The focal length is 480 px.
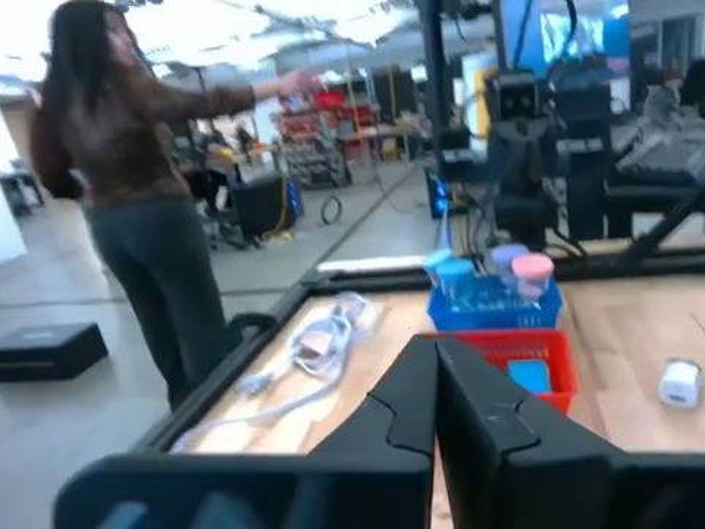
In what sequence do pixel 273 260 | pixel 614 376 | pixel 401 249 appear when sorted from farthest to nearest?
1. pixel 273 260
2. pixel 401 249
3. pixel 614 376

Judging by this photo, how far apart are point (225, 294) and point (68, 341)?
38.91 inches

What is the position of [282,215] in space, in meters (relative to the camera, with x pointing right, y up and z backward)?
(-0.651, 0.467, -4.601)

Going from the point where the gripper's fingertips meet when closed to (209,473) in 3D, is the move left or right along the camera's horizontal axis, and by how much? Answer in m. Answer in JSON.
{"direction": "left", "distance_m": 0.029}

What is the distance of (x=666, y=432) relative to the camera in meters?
0.370

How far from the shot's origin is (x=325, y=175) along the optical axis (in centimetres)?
522.0

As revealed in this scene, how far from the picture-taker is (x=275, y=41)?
4868mm

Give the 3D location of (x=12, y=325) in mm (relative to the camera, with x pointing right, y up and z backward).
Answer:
(-2357, -426, -3479)

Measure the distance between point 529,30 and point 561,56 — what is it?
160mm

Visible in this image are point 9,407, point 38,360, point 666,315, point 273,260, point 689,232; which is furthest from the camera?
point 273,260

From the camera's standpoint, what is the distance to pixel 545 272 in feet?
1.622

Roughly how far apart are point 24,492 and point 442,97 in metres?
1.947

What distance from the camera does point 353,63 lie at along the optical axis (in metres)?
4.901

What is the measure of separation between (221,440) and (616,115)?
1.238 m

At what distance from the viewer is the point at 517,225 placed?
675mm

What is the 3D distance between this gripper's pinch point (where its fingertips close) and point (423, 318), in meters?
0.557

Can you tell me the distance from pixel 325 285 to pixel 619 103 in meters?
0.999

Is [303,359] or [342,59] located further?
[342,59]

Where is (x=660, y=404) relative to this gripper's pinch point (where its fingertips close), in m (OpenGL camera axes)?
(0.256, -0.106, -0.293)

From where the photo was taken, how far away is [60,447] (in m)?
1.998

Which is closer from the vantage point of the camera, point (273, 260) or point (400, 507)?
point (400, 507)

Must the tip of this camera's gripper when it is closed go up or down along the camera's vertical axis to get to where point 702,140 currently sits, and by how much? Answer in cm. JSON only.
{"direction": "up", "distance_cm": 31.0}

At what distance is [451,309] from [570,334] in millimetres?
146

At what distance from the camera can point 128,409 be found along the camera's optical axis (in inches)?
85.92

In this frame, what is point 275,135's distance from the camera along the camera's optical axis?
5.122 meters

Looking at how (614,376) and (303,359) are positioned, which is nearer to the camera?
(614,376)

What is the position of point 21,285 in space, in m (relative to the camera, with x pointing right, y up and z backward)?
(-2.936, -0.191, -4.447)
